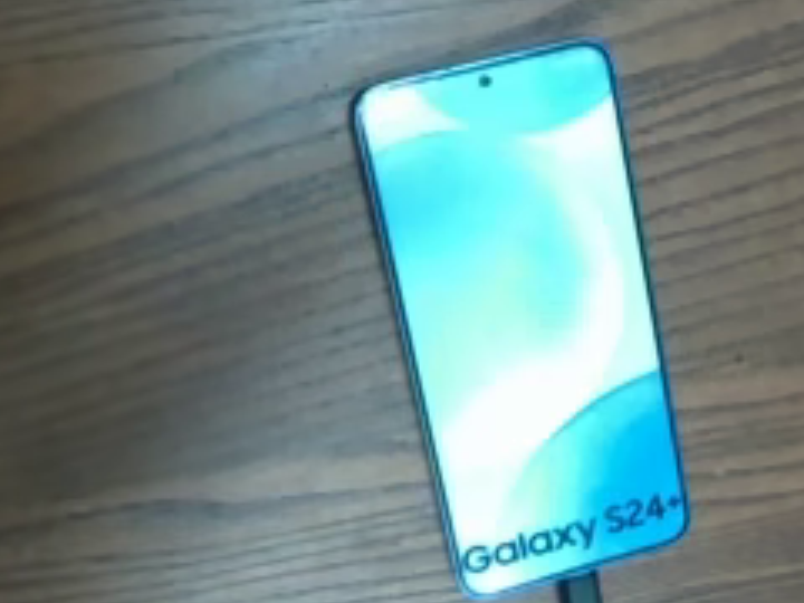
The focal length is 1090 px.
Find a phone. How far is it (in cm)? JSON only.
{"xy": [490, 135], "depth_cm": 30.6}
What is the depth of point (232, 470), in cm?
31.7
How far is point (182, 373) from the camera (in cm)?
31.0
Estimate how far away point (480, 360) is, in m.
0.317
